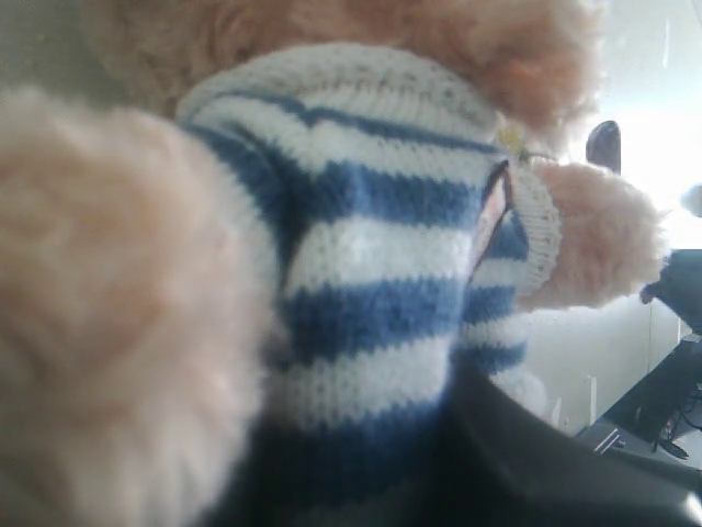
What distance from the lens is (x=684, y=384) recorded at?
1143 millimetres

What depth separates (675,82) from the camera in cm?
98.3

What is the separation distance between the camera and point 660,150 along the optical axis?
885 mm

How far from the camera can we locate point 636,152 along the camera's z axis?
0.761 meters

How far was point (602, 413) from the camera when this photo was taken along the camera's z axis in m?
0.633

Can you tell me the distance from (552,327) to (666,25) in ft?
2.271

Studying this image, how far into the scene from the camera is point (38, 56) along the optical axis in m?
0.161

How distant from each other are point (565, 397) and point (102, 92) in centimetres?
50.5

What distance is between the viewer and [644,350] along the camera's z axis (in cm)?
79.6

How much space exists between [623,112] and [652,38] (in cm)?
21.3

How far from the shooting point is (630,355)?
0.733m

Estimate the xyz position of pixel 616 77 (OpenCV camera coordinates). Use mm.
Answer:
(335, -202, 681)

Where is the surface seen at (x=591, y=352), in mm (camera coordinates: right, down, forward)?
(269, 126, 604)

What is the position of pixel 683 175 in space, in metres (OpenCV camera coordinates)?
(0.652, -0.125, 1.062)

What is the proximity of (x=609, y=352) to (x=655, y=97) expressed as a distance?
0.440m

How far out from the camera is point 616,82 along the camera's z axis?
68.1 cm

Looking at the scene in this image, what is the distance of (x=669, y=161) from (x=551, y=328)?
0.609 meters
